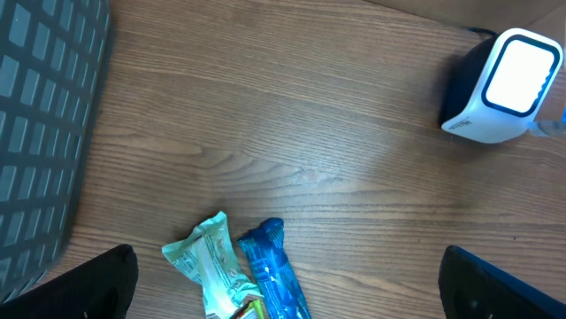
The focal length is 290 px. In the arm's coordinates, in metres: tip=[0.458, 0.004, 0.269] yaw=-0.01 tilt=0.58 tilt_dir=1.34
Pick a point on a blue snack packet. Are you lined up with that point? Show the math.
Blue snack packet: at (260, 243)
Spot straight below the gripper: (252, 209)
Gap right in the image ≈ 0.008 m
Gap up in the image ≈ -0.037 m
Image right, in the arm's axes = (cos(yaw), sin(yaw)) = (cos(-0.01), sin(-0.01)) = (1.000, -0.010)
Image up, in the arm's axes = (-sin(yaw), cos(yaw)) = (0.010, 1.000)
Move = gap right × image right + gap up × image up = 0.008 × (1.000, -0.010) + (-0.037) × (0.010, 1.000) = (0.008, -0.037) m
New position = tip + move = (0.458, 0.004) + (0.008, -0.037) = (0.466, -0.033) m
Distance to move = √(0.008² + (-0.037)²) = 0.038 m
Lined up (within 0.02 m)? 0.038 ≥ 0.02, so no
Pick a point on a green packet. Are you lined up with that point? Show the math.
Green packet: at (201, 255)
Spot straight below the gripper: (252, 209)
Gap right in the image ≈ -0.057 m
Gap up in the image ≈ -0.048 m
Image right, in the arm's axes = (cos(yaw), sin(yaw)) = (cos(-0.01), sin(-0.01)) = (1.000, -0.010)
Image up, in the arm's axes = (-sin(yaw), cos(yaw)) = (0.010, 1.000)
Move = gap right × image right + gap up × image up = -0.057 × (1.000, -0.010) + (-0.048) × (0.010, 1.000) = (-0.057, -0.047) m
New position = tip + move = (0.458, 0.004) + (-0.057, -0.047) = (0.401, -0.043) m
Distance to move = √((-0.057)² + (-0.047)²) = 0.074 m
Lined up (within 0.02 m)? 0.074 ≥ 0.02, so no
